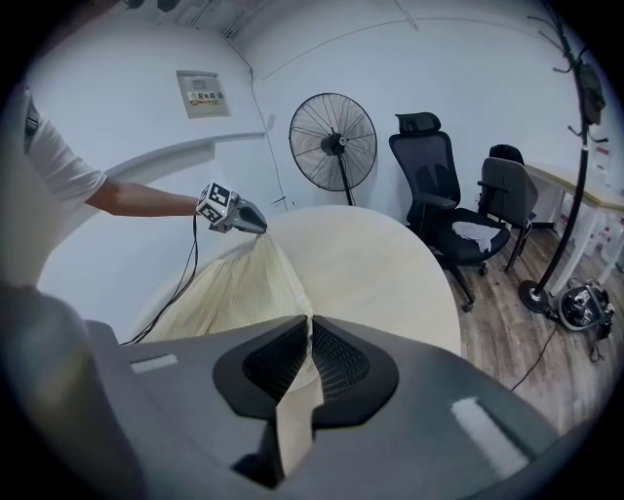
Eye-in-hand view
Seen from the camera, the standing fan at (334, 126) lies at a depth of 0.963 meters.
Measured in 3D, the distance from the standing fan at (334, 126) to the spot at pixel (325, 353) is 1.327 meters.
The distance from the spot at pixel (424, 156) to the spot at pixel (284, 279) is 1.119 meters.
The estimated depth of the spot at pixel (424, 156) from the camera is 0.747 meters.
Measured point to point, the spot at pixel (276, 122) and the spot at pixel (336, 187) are 1.072 meters apart.
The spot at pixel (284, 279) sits 0.275 meters from the camera.
